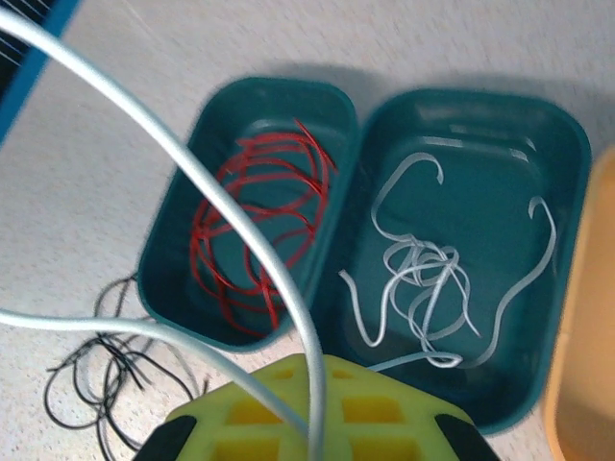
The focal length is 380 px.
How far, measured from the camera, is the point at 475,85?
0.359 meters

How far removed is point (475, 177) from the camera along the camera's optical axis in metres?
0.331

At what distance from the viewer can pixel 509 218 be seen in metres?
0.314

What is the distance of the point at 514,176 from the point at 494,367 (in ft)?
0.524

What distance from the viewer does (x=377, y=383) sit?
7.3 cm

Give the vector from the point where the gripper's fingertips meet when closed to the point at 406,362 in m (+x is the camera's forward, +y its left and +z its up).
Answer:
(0.216, -0.079, -0.071)

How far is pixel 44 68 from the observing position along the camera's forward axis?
58.4 cm

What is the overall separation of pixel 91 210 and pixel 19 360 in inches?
7.71

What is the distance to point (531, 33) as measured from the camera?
1.163 ft

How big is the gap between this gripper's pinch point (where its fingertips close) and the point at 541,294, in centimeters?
23.2

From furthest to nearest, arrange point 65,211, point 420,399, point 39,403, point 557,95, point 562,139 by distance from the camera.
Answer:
1. point 65,211
2. point 39,403
3. point 557,95
4. point 562,139
5. point 420,399

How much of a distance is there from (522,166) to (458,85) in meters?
0.104

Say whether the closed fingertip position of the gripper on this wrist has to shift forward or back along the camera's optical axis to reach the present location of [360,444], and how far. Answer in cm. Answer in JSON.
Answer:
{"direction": "back", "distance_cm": 3.5}

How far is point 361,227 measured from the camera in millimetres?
343

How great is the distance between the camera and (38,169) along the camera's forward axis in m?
0.524

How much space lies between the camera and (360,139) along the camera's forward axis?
0.307 m

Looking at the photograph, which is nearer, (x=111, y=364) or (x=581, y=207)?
(x=581, y=207)

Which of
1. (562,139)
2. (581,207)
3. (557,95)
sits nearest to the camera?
(581,207)

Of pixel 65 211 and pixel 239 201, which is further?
pixel 65 211

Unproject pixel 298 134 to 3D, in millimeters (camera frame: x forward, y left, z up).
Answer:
(397, 11, 105)

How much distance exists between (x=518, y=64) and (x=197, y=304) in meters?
0.387

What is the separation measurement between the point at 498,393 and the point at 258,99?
1.097ft

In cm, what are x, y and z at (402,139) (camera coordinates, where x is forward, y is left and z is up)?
(35.0, -8.7, 8.8)

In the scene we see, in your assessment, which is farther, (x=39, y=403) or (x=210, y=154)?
(x=39, y=403)

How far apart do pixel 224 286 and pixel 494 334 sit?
248 mm

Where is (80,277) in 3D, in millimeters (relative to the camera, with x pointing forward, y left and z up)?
(450, 276, -51)

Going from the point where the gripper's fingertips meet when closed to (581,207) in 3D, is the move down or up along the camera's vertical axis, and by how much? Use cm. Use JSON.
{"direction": "up", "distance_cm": 5.2}
